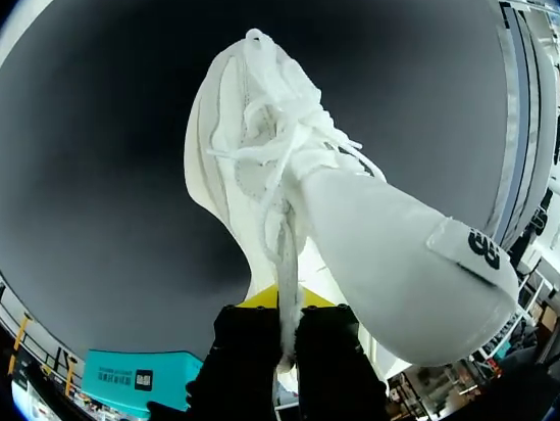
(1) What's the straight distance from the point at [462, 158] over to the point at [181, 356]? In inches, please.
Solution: 27.2 inches
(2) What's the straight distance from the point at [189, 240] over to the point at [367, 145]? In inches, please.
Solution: 9.6 inches
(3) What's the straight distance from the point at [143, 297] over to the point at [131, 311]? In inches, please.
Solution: 2.4 inches
